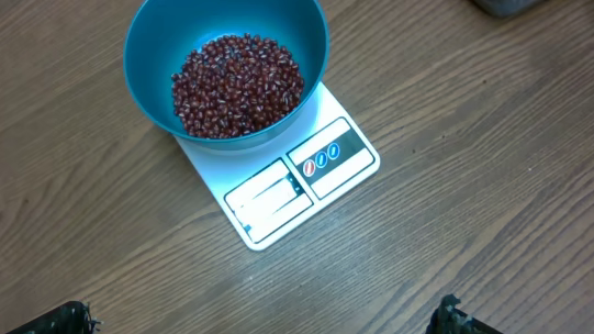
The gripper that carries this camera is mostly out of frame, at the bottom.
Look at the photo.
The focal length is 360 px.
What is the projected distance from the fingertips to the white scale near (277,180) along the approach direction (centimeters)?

Approx. 24.4 cm.

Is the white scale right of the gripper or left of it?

Right.

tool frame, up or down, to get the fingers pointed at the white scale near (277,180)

Down.

